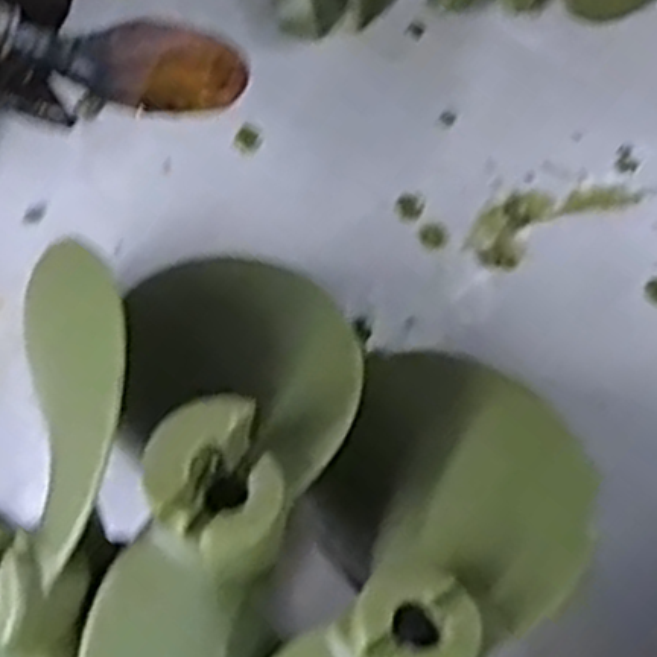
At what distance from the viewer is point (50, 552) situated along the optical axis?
0.214 meters

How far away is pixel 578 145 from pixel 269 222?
0.092 meters

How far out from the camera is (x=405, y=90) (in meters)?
0.325

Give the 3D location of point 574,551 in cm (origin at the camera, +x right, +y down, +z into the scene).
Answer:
(4.8, 4.4, 24.5)

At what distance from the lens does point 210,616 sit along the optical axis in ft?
0.742

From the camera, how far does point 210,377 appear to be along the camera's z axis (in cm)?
25.1

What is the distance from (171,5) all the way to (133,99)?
8.0 centimetres

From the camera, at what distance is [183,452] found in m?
0.214

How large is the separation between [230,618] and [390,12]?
7.26 inches

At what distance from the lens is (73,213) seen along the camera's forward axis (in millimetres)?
302

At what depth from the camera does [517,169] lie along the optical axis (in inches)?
12.81

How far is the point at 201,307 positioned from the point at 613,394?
11.4 centimetres

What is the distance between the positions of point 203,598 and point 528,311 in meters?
0.133

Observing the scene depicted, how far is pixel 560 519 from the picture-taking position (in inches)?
9.83

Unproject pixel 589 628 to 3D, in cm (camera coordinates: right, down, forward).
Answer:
(6.3, 7.3, 30.2)

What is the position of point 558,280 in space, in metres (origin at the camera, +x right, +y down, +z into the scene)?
(0.061, -0.014, 0.319)

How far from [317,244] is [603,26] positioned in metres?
0.109

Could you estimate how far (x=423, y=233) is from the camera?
1.041 feet
